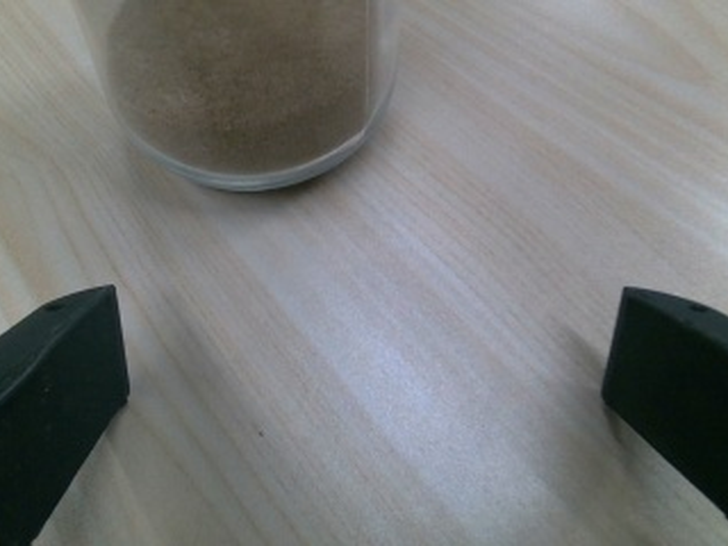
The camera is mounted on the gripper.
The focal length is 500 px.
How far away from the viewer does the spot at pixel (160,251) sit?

It's roughly 11.7 cm from the lens.

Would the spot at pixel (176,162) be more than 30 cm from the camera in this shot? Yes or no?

No.

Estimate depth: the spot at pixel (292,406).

Depth: 10.3 cm.

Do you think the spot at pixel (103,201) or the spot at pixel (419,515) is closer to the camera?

The spot at pixel (419,515), it seems.

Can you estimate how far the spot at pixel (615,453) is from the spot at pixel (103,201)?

My estimate is 13.2 cm.

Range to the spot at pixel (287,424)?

Somewhere near 10.1 cm.

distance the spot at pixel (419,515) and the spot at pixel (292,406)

Roughly 3.2 cm.

